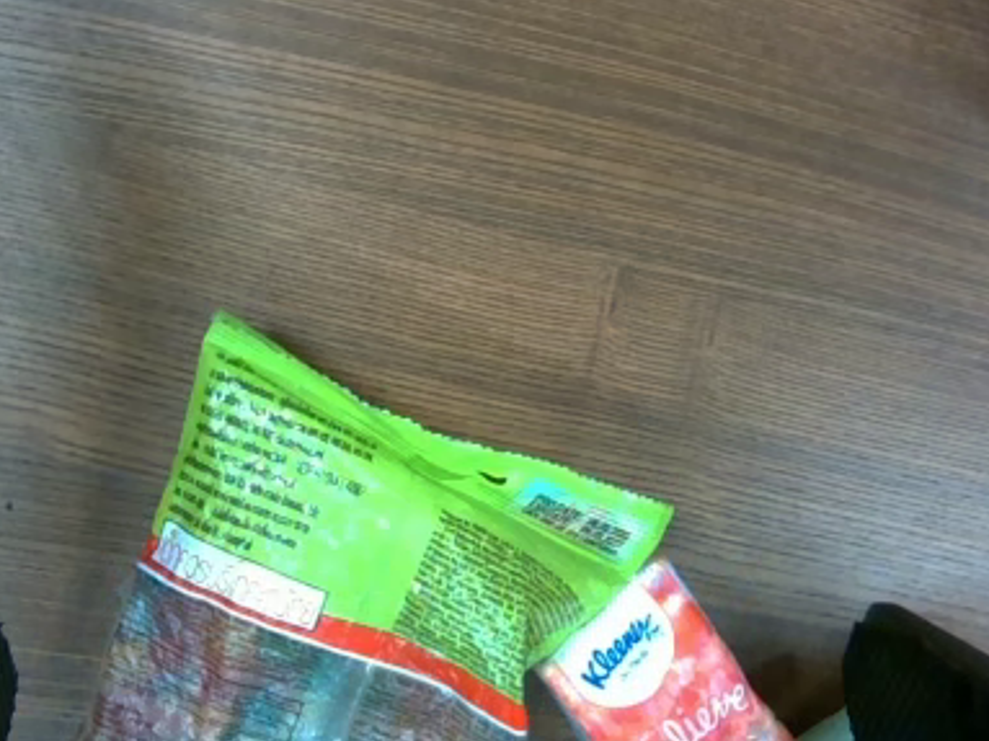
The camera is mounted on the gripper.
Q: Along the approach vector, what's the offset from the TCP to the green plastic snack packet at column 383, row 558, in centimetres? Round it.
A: 10 cm or so.
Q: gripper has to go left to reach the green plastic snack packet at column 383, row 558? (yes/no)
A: Yes
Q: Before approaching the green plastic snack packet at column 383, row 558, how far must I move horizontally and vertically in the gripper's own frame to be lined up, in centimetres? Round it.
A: Go 1 cm left and 7 cm down.
